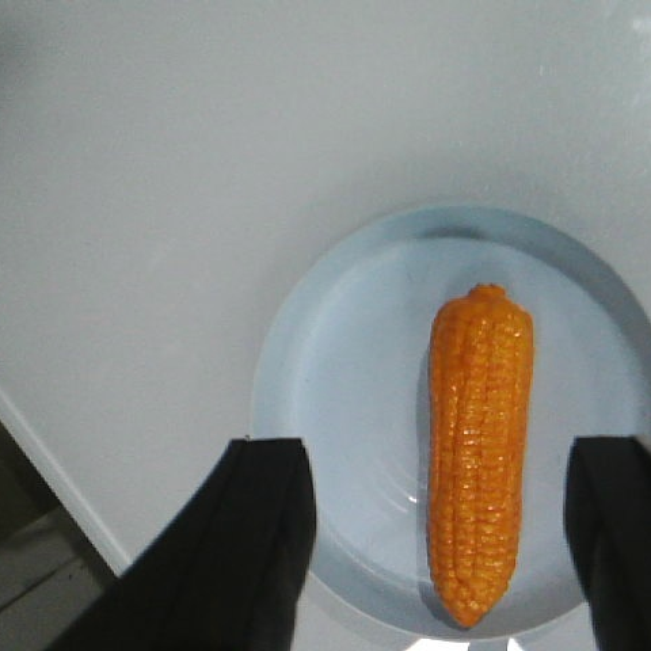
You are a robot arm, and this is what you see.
Right or left: which direction should I push the corn at <483, 332> to close its gap with the photo's centre line?
Left
For the corn at <483, 332> to be deleted by the crop, which half of the frame should be trimmed off, right or left?
Right
